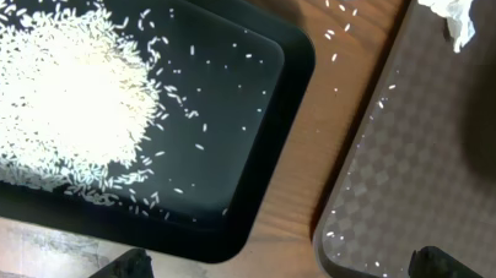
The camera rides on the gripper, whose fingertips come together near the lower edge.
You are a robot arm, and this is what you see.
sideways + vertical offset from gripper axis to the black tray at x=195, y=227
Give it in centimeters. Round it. left by 7, then down by 14
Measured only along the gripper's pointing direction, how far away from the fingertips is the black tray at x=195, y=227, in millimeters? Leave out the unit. 185
